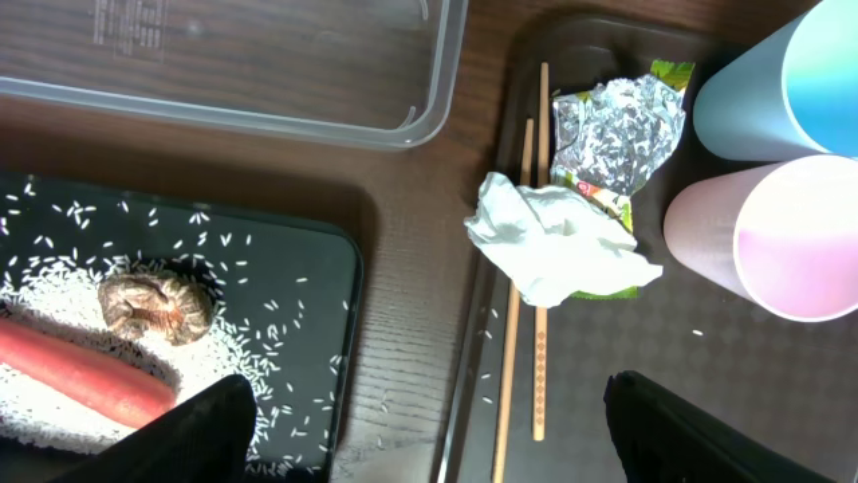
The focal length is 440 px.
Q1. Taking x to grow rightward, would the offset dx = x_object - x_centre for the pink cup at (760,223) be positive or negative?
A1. positive

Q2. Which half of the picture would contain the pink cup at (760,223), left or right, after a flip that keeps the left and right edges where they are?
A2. right

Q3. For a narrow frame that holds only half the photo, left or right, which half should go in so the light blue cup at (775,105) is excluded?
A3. left

